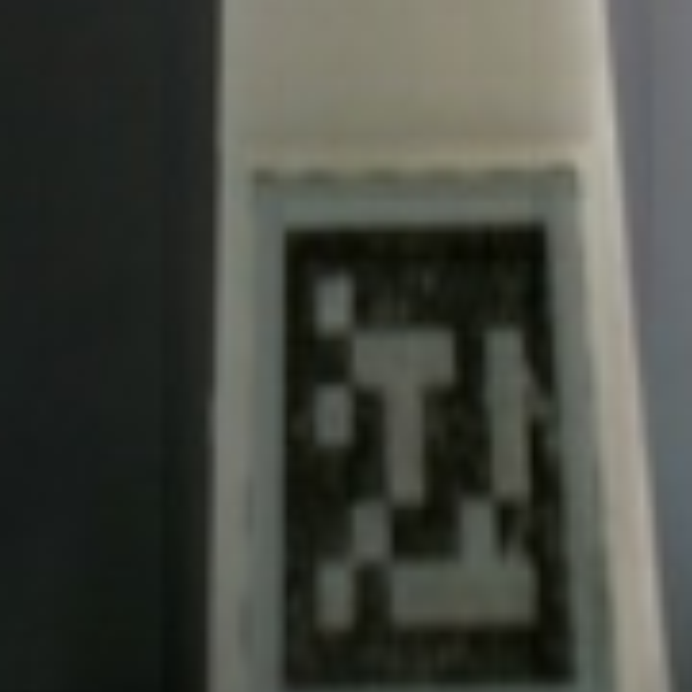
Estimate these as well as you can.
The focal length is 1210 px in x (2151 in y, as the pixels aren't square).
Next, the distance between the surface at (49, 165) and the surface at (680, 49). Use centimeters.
They're about 15.4 cm apart.

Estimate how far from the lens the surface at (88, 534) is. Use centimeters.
I'd say 39.5 cm.

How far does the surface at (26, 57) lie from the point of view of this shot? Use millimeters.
Maybe 277 mm.

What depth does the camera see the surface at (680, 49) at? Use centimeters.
Roughly 28.9 cm.

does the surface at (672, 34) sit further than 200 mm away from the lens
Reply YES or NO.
YES

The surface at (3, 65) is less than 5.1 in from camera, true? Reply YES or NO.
NO

